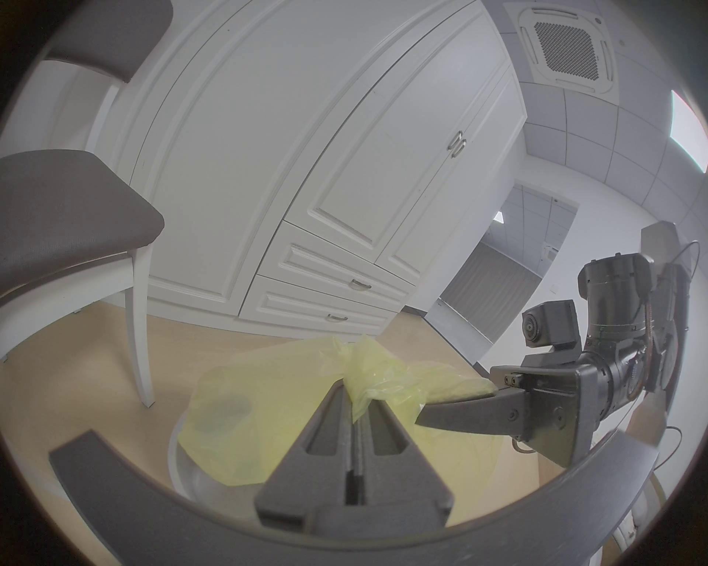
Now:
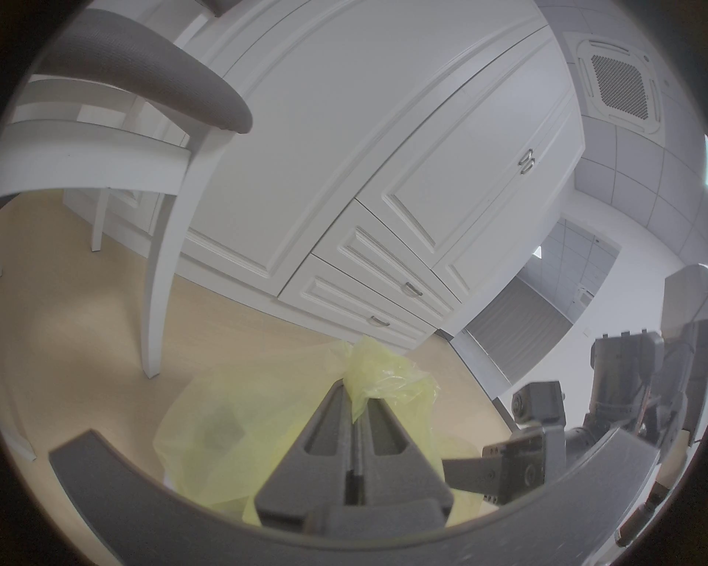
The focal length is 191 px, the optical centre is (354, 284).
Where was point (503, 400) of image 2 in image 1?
[484, 362]
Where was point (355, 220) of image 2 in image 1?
[288, 238]
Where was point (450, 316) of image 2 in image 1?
[408, 298]
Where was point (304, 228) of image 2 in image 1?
[245, 255]
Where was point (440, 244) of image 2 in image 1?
[376, 240]
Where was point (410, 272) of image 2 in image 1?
[353, 270]
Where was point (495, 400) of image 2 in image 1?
[475, 365]
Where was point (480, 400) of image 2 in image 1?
[462, 367]
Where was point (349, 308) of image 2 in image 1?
[305, 312]
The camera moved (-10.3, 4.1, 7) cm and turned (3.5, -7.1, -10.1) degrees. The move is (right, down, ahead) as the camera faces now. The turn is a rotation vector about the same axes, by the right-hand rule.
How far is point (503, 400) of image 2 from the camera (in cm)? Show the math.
In image 1: (484, 362)
Lens distortion: too large to triangulate
Estimated depth ≈ 159.0 cm
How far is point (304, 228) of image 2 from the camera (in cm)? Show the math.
In image 1: (245, 255)
Lens distortion: too large to triangulate
Estimated depth ≈ 45.9 cm
